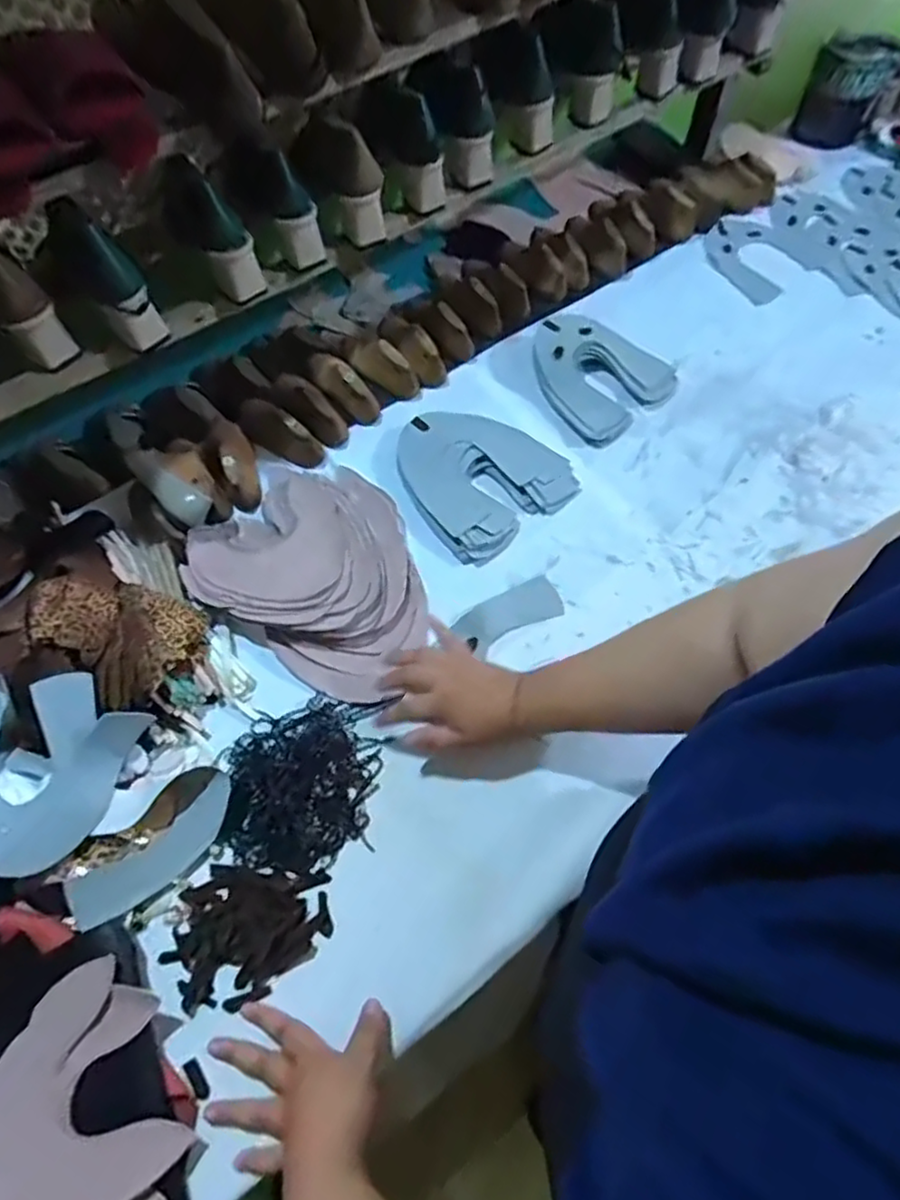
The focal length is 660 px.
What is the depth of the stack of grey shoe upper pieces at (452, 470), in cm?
80.6
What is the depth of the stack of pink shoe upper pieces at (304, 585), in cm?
73.6
